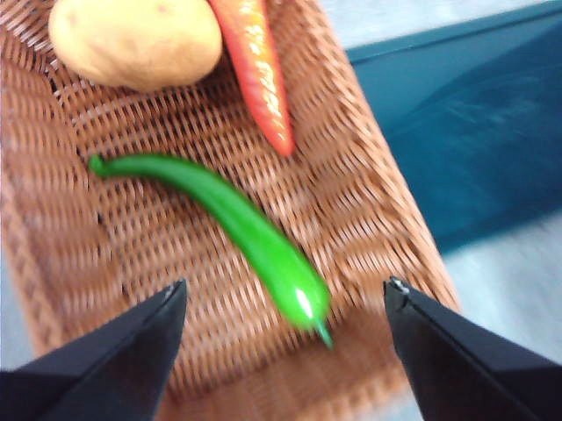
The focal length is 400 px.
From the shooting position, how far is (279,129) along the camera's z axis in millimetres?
255

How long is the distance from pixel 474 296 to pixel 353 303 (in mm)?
94

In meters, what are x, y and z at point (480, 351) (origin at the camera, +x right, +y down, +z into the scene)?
(0.041, 0.030, 0.084)

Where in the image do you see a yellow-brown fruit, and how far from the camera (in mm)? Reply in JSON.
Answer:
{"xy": [136, 39], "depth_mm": 215}

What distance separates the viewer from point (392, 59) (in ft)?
1.011

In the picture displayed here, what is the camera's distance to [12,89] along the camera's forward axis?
0.216 metres

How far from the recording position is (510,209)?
299 mm

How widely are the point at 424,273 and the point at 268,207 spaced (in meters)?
0.105

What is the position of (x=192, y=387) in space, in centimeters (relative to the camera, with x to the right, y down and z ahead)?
(-5.5, 10.2, 23.2)

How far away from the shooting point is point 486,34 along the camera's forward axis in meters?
0.328

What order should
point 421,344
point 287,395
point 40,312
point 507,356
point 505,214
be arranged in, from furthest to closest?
point 505,214 → point 287,395 → point 40,312 → point 421,344 → point 507,356

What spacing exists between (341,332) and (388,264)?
52mm

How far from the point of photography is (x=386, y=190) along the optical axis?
223mm

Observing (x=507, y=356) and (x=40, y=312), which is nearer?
(x=507, y=356)

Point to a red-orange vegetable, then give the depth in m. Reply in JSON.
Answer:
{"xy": [259, 74], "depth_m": 0.244}

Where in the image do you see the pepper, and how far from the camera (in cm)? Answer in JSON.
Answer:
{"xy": [238, 224], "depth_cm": 22.8}

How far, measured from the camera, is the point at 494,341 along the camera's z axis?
89 mm

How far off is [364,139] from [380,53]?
0.385 ft

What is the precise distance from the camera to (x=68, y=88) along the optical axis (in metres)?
0.252

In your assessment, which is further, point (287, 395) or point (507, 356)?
point (287, 395)
